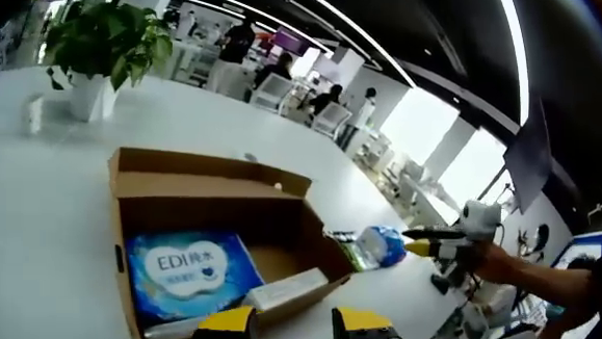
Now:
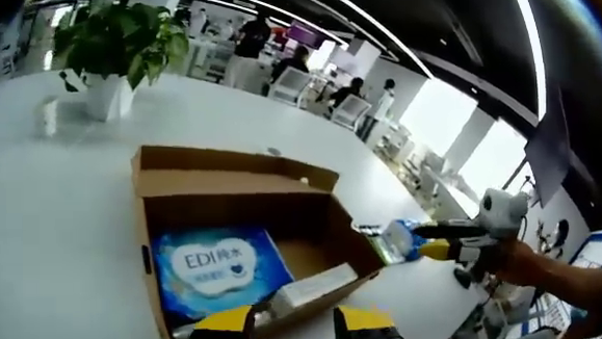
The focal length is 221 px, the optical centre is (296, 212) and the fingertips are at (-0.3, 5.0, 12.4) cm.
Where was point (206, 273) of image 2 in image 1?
[178, 275]
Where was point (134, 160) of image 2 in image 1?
[112, 161]
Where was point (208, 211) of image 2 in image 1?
[181, 214]
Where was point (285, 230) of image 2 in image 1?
[257, 234]
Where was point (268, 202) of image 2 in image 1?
[241, 206]
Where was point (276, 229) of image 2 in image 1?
[247, 233]
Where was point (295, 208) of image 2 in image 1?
[267, 213]
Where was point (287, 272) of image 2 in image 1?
[258, 277]
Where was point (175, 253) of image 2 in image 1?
[148, 254]
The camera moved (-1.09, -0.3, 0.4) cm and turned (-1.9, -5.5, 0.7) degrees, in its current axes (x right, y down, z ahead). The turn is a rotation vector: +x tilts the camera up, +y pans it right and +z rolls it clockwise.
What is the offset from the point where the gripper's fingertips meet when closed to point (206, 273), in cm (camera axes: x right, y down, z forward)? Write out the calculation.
Match in image 1: (178, 275)
Lens distortion: too large to triangulate
Depth ≈ 23.1 cm
Right of the camera ≈ -10.3 cm
Down from the camera ≈ 7.0 cm
From the fingertips = (right, down, depth) - fingertips = (-10.3, 7.0, 23.1) - (-0.3, 5.0, 12.4) = (-10.0, 2.0, 10.7) cm
Between the fingers? no
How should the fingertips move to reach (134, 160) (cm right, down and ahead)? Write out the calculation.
Match in image 1: (112, 161)
Lens distortion: too large to triangulate
Depth ≈ 19.1 cm
Right of the camera ≈ -18.0 cm
Down from the camera ≈ -5.7 cm
From the fingertips = (right, down, depth) - fingertips = (-18.0, -5.7, 19.1) - (-0.3, 5.0, 12.4) = (-17.7, -10.7, 6.7) cm
Between the fingers? no
